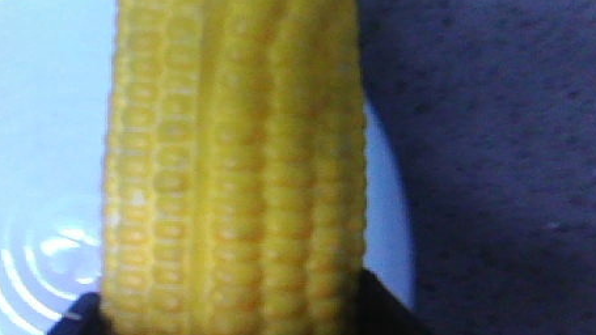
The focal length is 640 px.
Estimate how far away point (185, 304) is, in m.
0.098
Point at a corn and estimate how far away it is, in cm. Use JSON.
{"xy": [235, 169], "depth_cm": 9.7}
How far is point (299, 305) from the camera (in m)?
0.098
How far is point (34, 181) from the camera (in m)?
0.192
